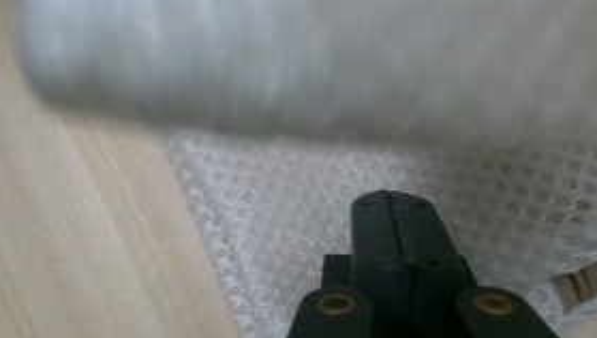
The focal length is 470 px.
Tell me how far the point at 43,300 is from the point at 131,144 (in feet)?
0.151

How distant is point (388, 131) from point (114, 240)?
0.076 metres

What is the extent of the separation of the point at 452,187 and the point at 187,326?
72 millimetres

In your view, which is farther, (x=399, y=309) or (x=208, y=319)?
(x=208, y=319)

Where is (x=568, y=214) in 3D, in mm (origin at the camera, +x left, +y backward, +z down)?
(-64, -103, 11)

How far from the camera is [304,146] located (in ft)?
0.361

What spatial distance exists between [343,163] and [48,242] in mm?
82

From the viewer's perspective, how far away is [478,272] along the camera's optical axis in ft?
0.308

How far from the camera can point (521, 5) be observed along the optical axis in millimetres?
104

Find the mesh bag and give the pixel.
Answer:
[493, 204]

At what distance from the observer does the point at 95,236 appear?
127 mm

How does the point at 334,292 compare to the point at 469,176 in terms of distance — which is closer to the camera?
the point at 334,292

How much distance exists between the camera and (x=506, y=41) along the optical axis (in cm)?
10.1

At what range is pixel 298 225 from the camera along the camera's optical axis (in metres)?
0.108

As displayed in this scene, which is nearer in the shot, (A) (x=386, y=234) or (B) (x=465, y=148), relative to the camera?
(A) (x=386, y=234)

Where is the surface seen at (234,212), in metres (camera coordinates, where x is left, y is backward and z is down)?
(0.016, -0.121, 0.011)

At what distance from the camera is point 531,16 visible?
10.3 cm

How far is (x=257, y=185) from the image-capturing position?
0.393 feet
